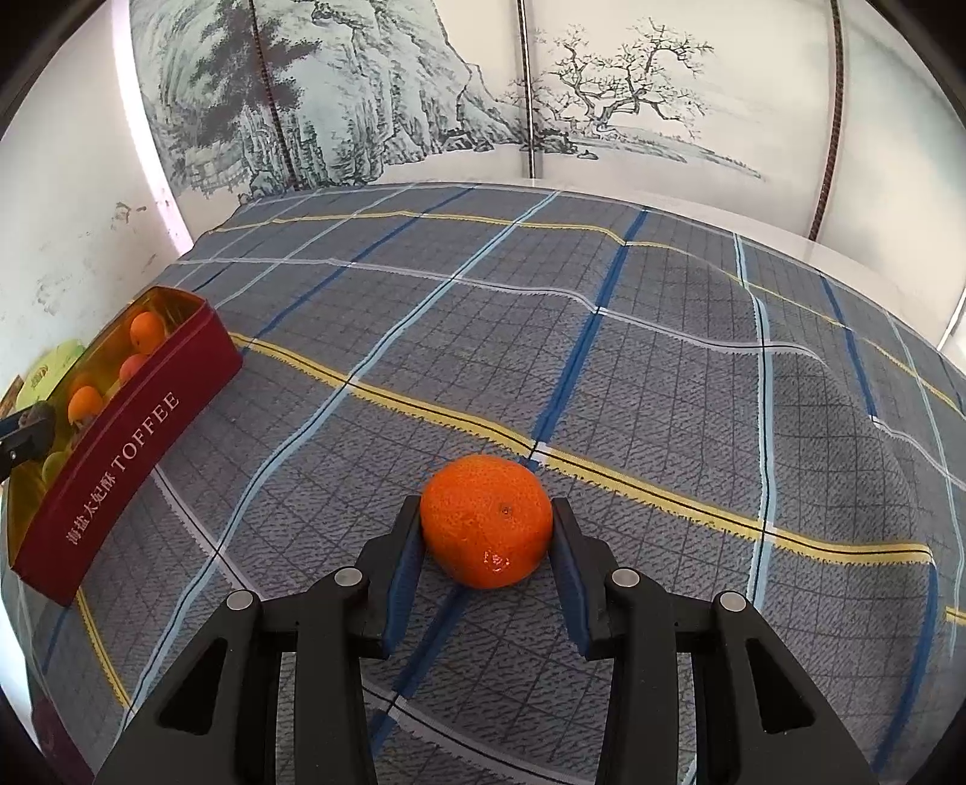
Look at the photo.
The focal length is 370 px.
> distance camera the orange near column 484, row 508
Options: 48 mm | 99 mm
99 mm
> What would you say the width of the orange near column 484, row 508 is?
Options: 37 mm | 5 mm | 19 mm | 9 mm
37 mm
